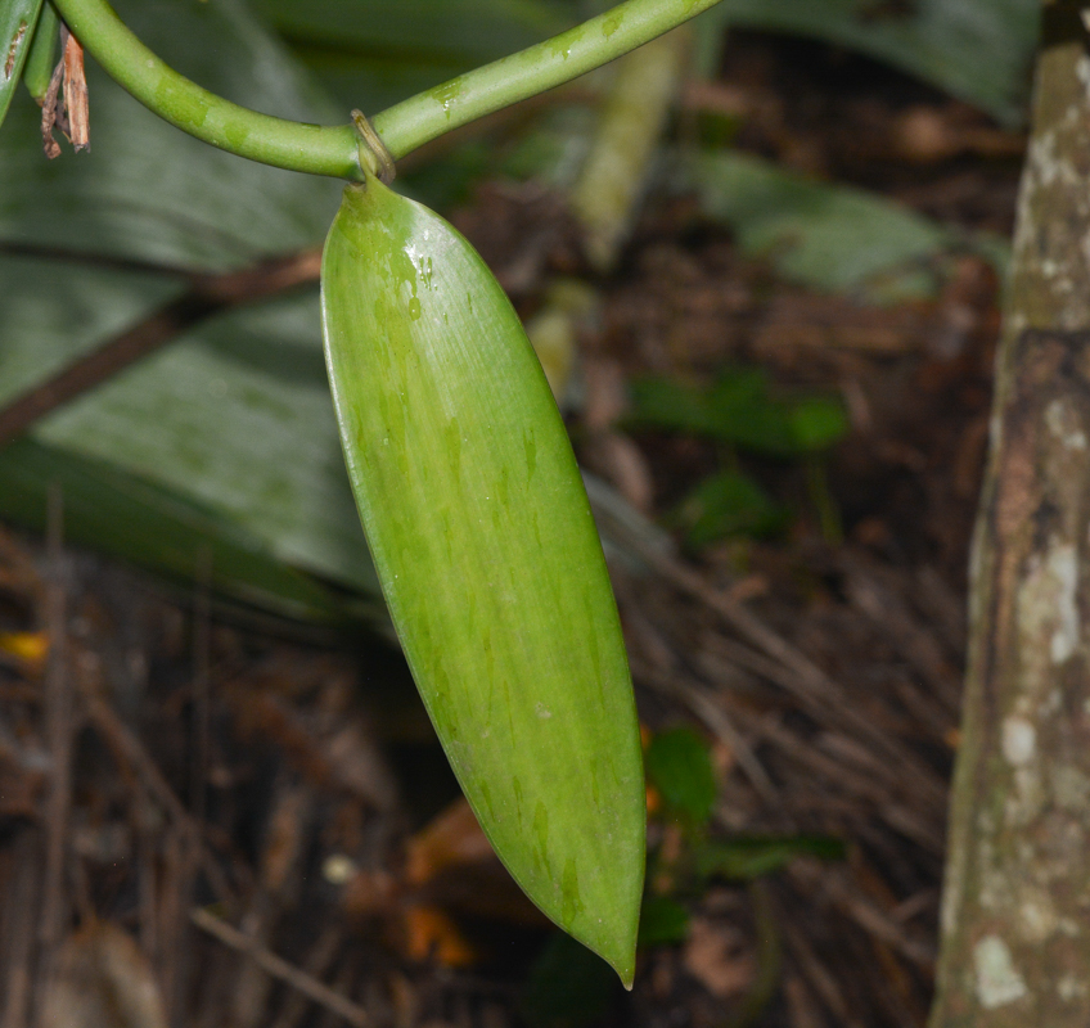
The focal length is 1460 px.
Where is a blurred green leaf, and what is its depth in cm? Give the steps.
Position in the image: (813, 222)
Endpoints: (681, 174), (928, 258)
Apparent size = sqrt((928 - 681)^2 + (258 - 174)^2) = 261 px
Physical size ≈ 10.1 cm
Depth = focal length * physical size / apparent size = 1460 * 10.1 / 261 = 56.5 cm
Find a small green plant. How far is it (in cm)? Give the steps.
Position in the image: (744, 432)
Endpoints: (634, 409), (821, 478)
Apparent size = sqrt((821 - 634)^2 + (478 - 409)^2) = 199 px
Physical size ≈ 6.7 cm
Depth = focal length * physical size / apparent size = 1460 * 6.7 / 199 = 49.2 cm
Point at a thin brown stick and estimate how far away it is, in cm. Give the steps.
Position in the image: (54, 736)
Endpoints: (46, 975), (58, 490)
Apparent size = sqrt((58 - 46)^2 + (975 - 490)^2) = 485 px
Physical size ≈ 13.1 cm
Depth = focal length * physical size / apparent size = 1460 * 13.1 / 485 = 39.4 cm
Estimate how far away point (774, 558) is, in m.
0.481
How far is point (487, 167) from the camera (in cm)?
55.5
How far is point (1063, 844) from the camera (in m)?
0.282
